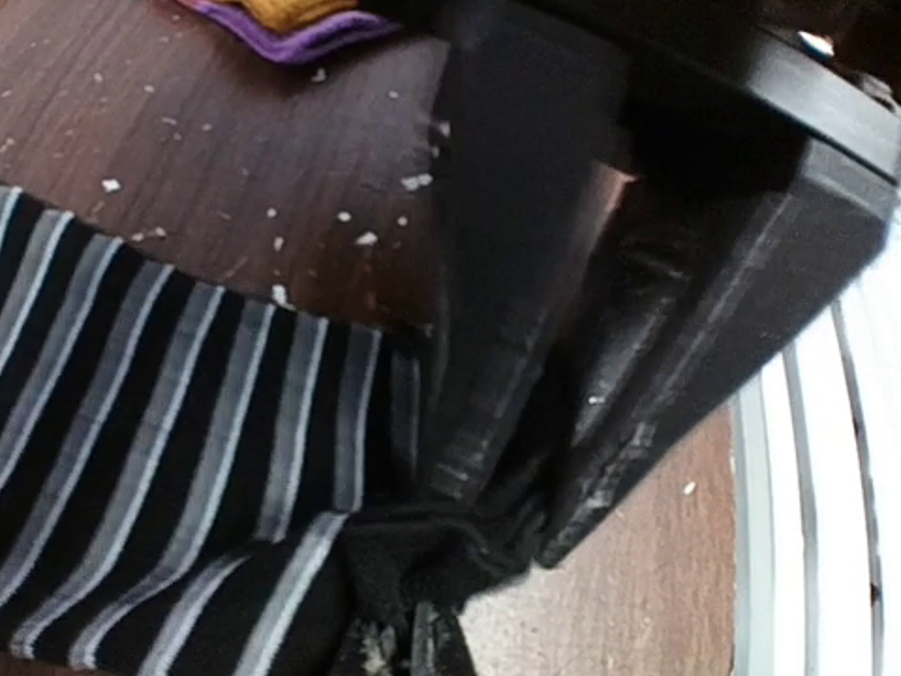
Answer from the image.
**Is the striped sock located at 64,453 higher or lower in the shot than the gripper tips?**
Higher.

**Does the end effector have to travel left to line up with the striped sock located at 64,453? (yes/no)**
Yes.

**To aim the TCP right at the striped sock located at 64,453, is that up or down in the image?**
Up.

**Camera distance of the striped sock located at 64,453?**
9.4 centimeters.

